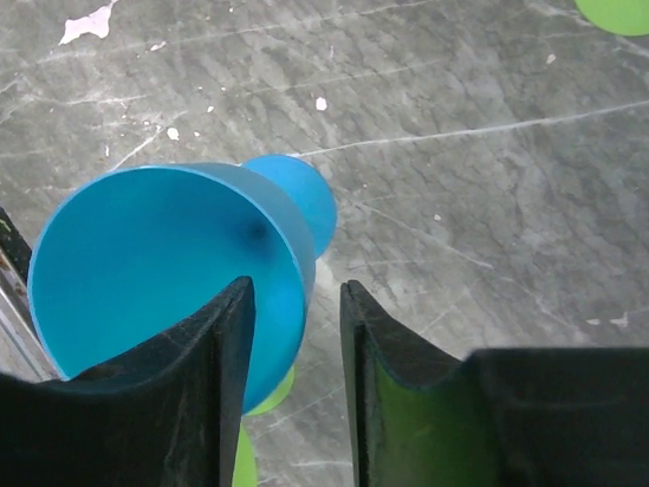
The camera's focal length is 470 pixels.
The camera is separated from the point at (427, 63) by 26.3 centimeters.
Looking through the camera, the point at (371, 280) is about 29.8 centimeters away.
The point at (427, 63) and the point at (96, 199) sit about 20.0 centimeters from each other.
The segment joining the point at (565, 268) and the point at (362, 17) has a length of 19.2 centimeters.
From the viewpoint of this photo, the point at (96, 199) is 13.7 centimeters away.
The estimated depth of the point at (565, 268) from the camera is 28.5 centimeters.
